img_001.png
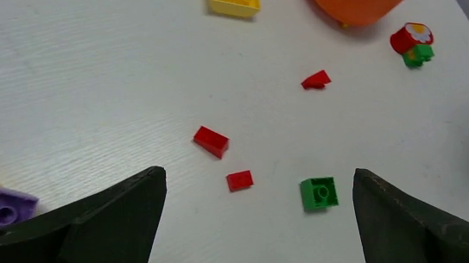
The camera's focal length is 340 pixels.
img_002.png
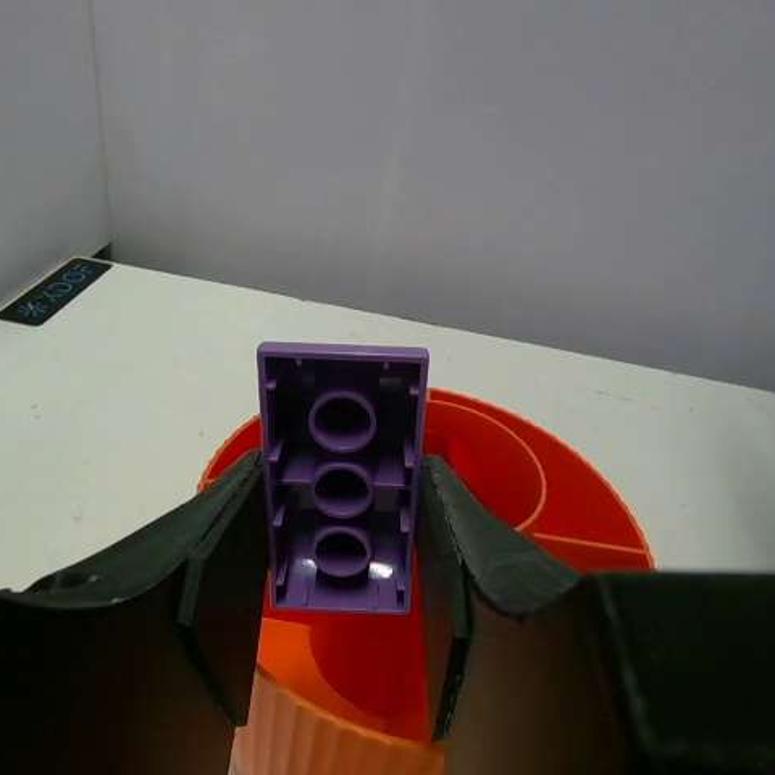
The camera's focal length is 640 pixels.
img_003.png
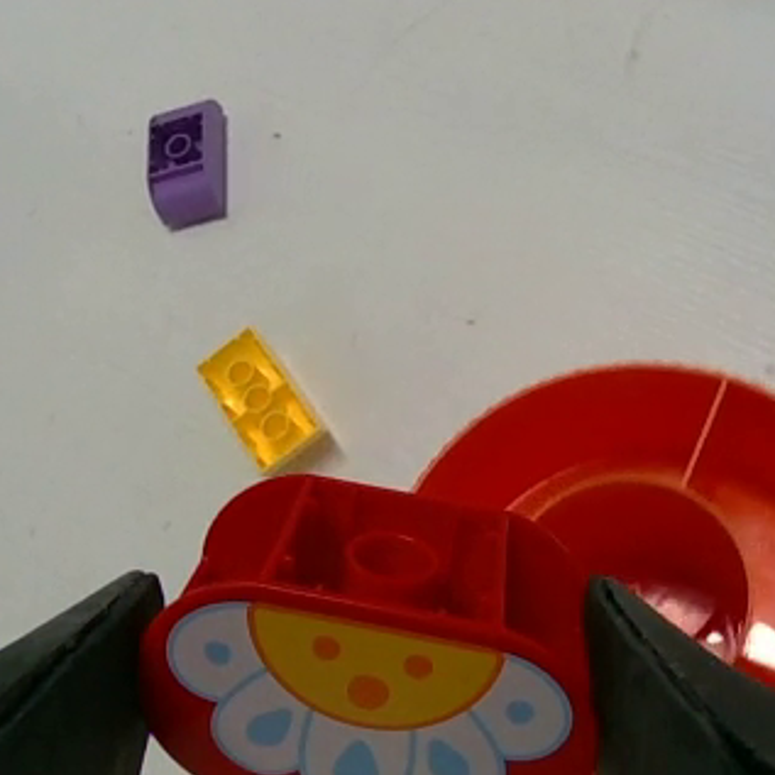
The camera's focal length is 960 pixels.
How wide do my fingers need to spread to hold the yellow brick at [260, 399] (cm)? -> 3.3 cm
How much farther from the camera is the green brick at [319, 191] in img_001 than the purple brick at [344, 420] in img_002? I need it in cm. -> 24.7 cm
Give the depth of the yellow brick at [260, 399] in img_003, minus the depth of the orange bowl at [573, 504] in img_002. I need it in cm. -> 16.6 cm
